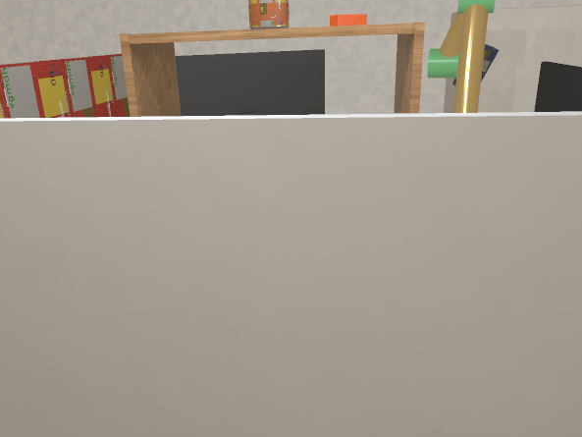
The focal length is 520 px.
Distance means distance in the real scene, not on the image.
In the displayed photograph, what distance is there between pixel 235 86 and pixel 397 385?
1.25 metres

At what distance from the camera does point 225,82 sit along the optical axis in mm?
1586

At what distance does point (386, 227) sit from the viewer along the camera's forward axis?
1.561 ft

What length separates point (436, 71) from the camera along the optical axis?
5.714ft

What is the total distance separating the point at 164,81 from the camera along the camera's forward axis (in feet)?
3.36

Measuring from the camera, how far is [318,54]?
1.64 m

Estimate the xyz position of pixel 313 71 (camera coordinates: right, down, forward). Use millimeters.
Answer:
(71, -467, 1656)

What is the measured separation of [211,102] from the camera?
1592mm

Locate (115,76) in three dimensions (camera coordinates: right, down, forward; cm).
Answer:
(-49.8, -40.3, 145.9)

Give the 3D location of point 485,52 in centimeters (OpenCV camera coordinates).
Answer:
(68.9, -58.8, 187.3)

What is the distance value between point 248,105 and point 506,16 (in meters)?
1.26

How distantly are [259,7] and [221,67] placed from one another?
656mm

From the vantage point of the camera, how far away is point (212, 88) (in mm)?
1580

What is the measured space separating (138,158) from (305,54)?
1.25 metres

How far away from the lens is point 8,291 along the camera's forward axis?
0.56m

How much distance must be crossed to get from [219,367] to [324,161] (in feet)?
0.83

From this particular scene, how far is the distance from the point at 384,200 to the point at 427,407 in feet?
0.75

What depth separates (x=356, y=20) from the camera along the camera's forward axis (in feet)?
3.26
